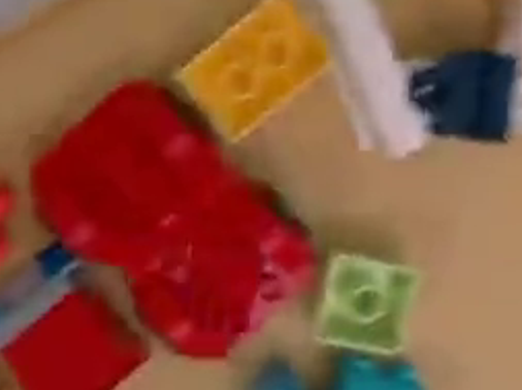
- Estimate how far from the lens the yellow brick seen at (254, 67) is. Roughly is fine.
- 28 centimetres.
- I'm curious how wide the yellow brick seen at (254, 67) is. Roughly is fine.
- 3 centimetres.
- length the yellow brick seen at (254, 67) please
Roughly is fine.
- 5 centimetres.
